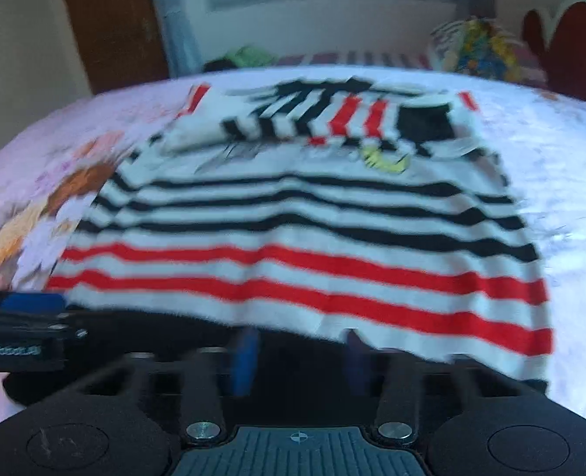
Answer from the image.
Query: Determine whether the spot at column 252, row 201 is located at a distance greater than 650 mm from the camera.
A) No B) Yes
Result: A
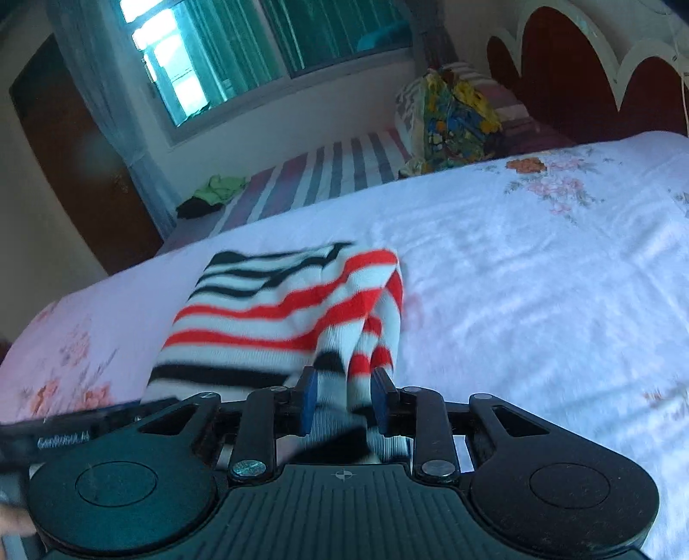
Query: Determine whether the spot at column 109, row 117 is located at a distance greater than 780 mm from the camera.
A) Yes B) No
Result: A
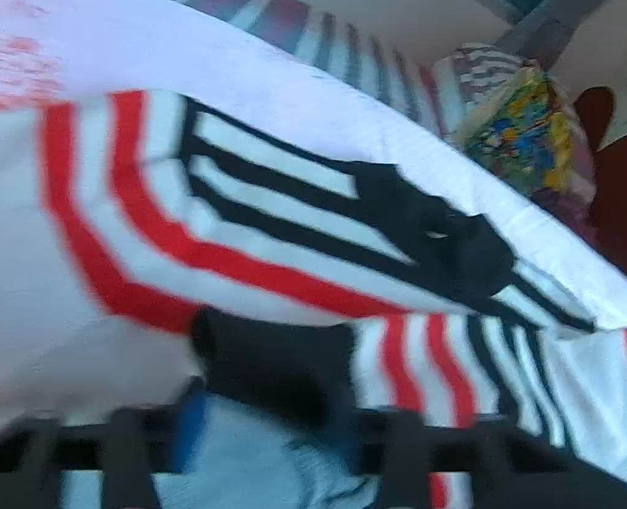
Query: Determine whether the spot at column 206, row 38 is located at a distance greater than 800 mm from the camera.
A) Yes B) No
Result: B
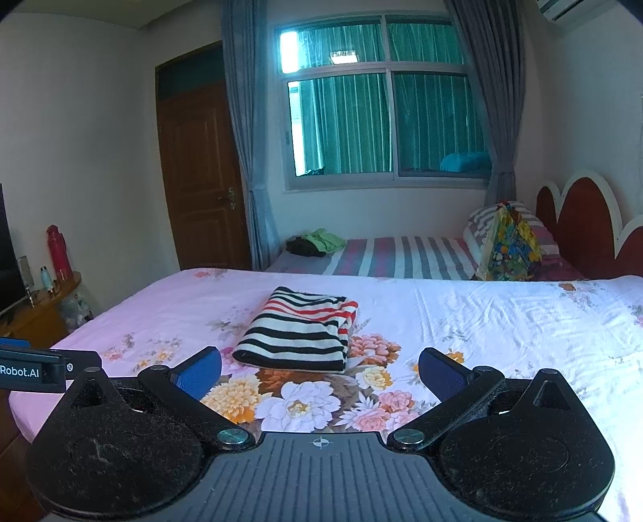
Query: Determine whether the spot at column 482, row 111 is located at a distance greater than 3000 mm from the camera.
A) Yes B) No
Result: B
